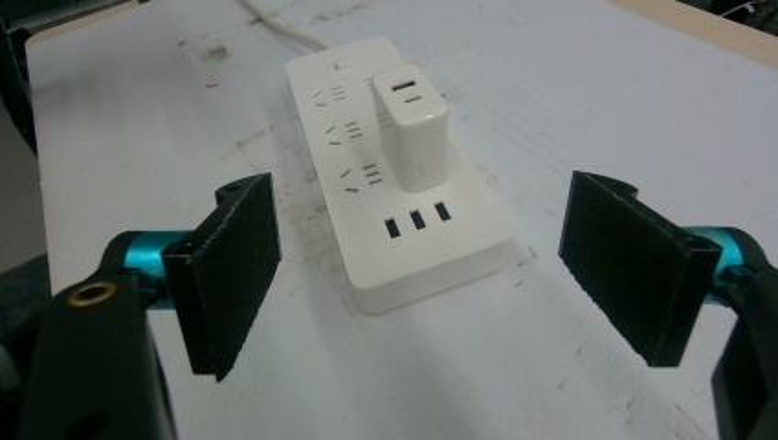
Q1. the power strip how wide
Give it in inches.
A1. 3.2

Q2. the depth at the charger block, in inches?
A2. 7.2

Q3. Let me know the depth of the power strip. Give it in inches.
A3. 8.3

